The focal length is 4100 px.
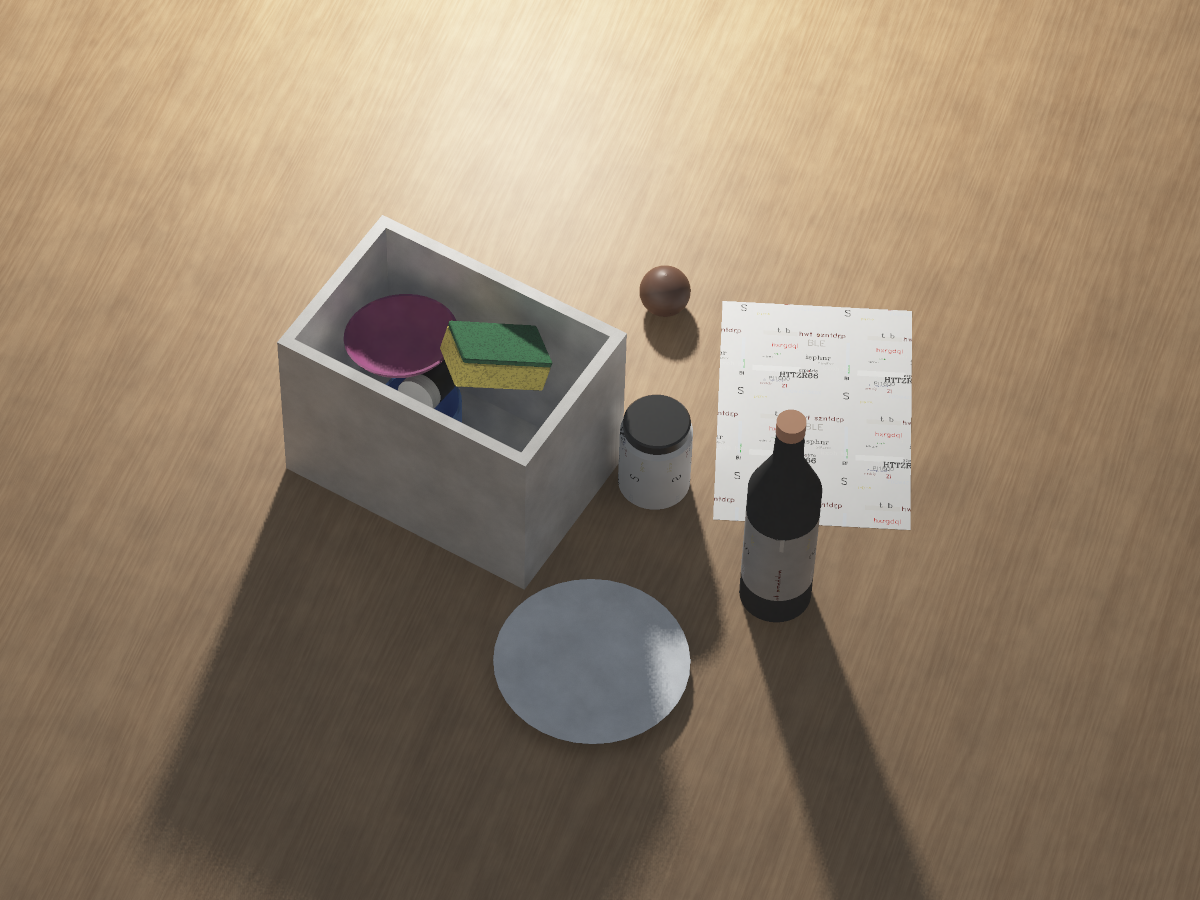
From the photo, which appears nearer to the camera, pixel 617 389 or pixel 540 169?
pixel 617 389

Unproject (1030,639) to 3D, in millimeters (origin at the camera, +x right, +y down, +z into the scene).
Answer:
(450, 198, 4285)

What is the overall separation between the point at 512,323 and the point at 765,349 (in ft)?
1.097

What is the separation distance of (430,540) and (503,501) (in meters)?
0.165

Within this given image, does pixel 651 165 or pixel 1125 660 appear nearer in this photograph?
pixel 1125 660

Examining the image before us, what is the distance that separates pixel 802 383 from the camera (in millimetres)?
4478

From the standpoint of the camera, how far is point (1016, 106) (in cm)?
472.1

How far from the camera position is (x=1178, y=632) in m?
4.294

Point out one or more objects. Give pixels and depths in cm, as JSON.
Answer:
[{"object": "plate", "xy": [591, 661], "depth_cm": 425.3}]

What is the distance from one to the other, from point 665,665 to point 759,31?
89.9 centimetres

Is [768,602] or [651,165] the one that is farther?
[651,165]

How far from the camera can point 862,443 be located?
4.431 m

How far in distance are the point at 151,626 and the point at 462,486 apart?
36.0cm

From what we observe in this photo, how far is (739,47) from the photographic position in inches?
187.67

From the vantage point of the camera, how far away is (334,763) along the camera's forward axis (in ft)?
13.709

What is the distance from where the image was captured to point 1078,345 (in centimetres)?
451.7

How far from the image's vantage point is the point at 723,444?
14.524ft

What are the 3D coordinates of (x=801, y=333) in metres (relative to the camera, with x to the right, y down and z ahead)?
(0.222, -0.128, 4.519)
